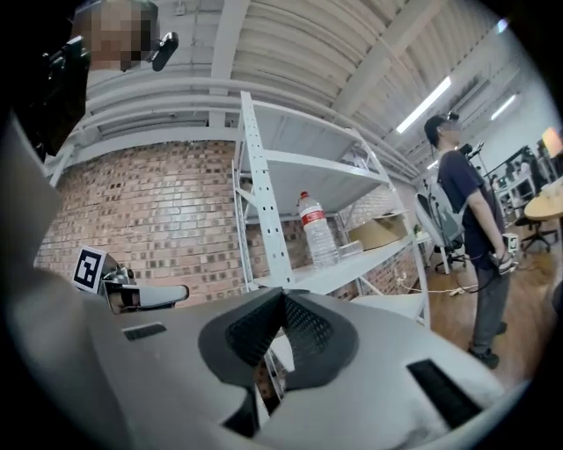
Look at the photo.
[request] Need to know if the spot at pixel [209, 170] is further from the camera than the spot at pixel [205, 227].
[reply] Yes
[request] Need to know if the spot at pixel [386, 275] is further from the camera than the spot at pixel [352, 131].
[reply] Yes
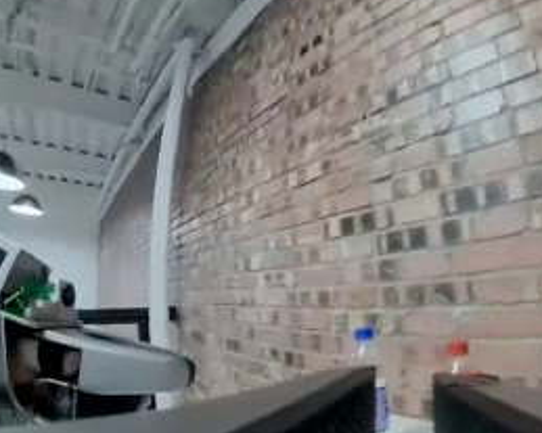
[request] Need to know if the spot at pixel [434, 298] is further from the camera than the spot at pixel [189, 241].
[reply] No
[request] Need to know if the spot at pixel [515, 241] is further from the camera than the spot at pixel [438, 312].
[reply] No
